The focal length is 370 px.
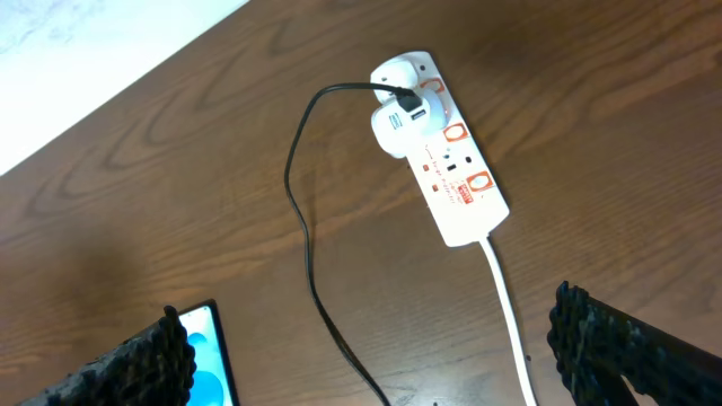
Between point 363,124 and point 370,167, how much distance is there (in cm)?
5.2

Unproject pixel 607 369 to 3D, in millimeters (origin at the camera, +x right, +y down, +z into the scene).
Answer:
(47, 31, 67)

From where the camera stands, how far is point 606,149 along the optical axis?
1.071ft

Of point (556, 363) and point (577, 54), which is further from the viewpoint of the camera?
point (577, 54)

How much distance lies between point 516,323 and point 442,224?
111mm

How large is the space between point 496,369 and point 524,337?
4.0 cm

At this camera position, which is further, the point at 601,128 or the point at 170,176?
the point at 170,176

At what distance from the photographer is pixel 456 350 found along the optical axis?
0.352 m

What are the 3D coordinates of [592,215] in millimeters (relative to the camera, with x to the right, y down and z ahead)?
(209, 13, 323)

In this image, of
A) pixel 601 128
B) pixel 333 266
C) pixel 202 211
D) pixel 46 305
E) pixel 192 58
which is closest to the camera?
pixel 601 128

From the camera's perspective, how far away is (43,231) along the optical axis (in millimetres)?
610

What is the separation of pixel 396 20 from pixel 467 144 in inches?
7.10

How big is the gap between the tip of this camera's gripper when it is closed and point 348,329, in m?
0.317

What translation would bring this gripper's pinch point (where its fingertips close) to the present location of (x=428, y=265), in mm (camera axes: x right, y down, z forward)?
(72, 30, 277)

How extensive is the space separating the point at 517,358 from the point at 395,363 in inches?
4.58

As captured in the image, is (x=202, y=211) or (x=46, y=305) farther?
(x=46, y=305)

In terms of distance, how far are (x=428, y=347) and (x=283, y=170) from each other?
0.849ft

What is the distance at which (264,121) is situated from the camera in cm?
47.1

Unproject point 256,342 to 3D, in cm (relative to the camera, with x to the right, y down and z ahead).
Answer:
(-12.0, 16.7, 43.4)

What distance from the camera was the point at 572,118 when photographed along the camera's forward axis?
34.0 centimetres

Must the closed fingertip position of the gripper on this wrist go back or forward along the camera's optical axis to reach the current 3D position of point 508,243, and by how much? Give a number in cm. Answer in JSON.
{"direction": "forward", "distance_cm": 25.2}

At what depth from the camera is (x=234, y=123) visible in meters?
0.489

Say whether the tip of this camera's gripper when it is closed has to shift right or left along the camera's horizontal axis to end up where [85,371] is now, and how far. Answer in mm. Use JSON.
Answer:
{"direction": "left", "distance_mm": 48}

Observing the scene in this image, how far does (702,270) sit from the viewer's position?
291mm

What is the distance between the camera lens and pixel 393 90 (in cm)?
33.2

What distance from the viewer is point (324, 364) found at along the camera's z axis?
0.399 m

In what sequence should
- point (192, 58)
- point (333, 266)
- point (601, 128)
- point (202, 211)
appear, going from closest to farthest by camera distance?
point (601, 128), point (333, 266), point (202, 211), point (192, 58)
